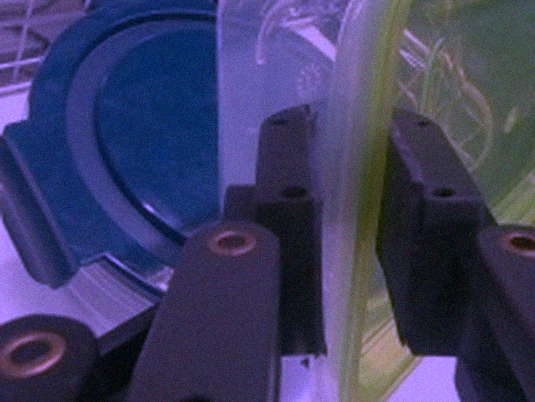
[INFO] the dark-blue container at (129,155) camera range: 187 mm
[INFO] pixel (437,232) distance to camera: 82 mm
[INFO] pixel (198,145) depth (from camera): 201 mm
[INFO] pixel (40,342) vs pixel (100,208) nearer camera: pixel (40,342)
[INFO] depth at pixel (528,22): 183 mm
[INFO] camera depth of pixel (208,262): 73 mm
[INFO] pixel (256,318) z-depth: 63 mm
